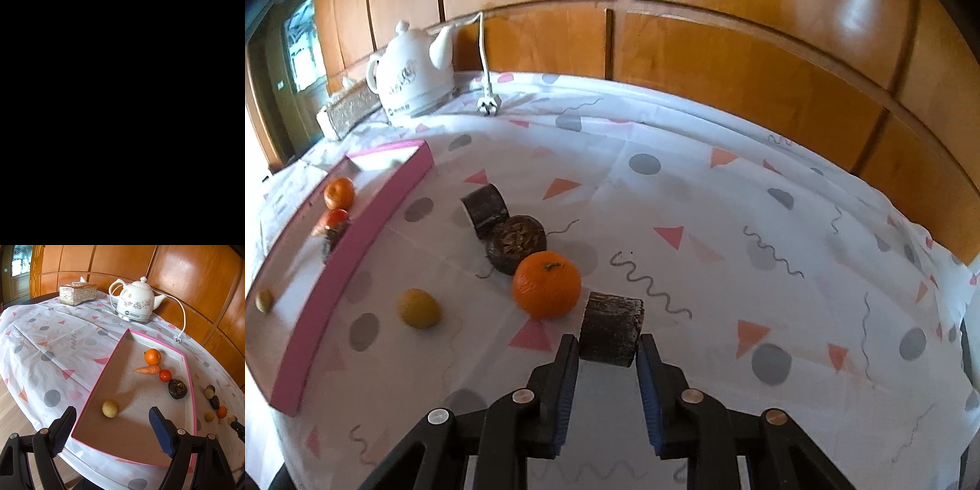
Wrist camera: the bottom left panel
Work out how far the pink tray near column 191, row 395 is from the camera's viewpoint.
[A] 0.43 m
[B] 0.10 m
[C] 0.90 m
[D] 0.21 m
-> [D]
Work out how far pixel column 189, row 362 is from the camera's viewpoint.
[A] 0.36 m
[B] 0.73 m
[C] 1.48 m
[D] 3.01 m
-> [A]
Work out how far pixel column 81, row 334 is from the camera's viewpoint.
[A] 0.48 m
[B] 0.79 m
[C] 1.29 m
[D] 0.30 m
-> [D]
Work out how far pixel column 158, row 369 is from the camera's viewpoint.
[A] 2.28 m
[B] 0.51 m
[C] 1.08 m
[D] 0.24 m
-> [D]
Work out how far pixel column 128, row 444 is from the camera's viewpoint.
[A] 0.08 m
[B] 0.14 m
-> [B]
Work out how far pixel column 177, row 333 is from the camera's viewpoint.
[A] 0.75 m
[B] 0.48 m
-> [B]
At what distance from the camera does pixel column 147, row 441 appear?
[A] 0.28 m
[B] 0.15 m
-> [B]
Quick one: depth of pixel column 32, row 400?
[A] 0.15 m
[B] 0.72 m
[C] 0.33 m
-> [A]
